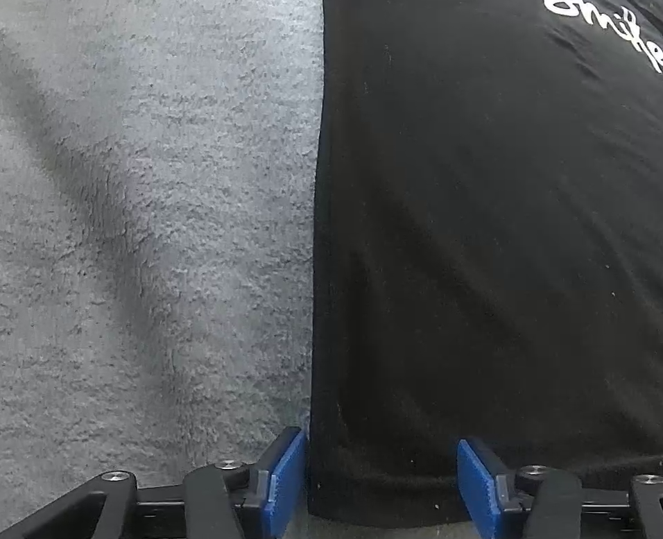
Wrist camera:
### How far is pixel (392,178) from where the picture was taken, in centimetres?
Approximately 19.1 cm

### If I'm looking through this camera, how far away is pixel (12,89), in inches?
Approximately 6.8 in

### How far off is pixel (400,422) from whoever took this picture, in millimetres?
Approximately 153 mm

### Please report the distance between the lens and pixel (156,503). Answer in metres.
Approximately 0.087 m

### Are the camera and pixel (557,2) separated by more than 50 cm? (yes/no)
No

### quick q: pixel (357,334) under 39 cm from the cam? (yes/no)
Yes

